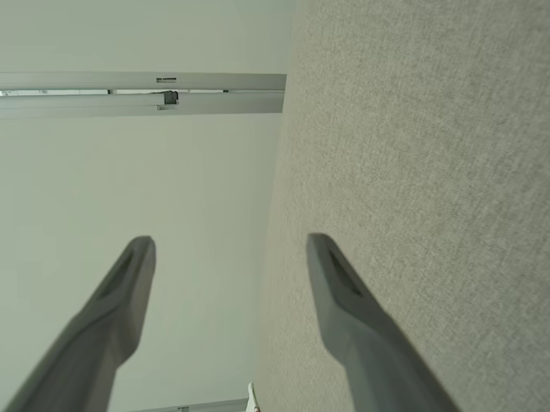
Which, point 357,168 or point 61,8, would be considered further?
point 61,8

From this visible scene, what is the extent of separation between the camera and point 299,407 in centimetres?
39.9

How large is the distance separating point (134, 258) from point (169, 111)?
25.56 inches

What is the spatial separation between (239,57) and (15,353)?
944 mm

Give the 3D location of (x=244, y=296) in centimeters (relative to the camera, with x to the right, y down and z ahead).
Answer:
(-7.7, 23.4, 98.7)

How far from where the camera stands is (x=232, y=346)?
1.085 metres

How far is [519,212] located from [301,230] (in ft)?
0.753

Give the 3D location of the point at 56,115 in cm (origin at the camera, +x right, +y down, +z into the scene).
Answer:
(-39.2, -16.4, 64.9)

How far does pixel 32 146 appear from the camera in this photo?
0.668 meters

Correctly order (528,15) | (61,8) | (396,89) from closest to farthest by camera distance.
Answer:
(528,15)
(396,89)
(61,8)

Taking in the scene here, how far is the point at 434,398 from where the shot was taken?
0.068 meters

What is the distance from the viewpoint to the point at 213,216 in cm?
83.8

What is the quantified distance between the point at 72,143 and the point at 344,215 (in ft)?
1.956

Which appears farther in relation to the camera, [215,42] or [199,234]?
[199,234]

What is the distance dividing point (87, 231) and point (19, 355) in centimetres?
47.1

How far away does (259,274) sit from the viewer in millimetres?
956

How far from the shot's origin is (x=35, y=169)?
691mm

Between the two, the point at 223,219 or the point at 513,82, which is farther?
the point at 223,219

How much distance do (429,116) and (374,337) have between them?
0.492 ft

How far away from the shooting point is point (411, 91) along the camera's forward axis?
0.701 feet

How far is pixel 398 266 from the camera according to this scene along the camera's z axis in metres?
0.227

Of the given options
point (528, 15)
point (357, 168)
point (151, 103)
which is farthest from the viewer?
point (151, 103)

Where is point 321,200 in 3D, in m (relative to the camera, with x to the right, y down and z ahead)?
(0.038, -0.004, 0.329)
